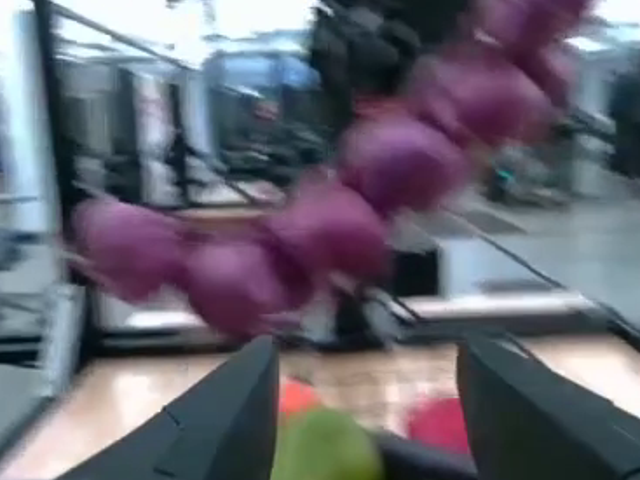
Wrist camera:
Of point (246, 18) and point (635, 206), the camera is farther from point (635, 206).
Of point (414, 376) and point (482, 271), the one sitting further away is point (482, 271).
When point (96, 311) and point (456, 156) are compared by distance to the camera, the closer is point (456, 156).
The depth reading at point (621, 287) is three hundred eighty-six centimetres.
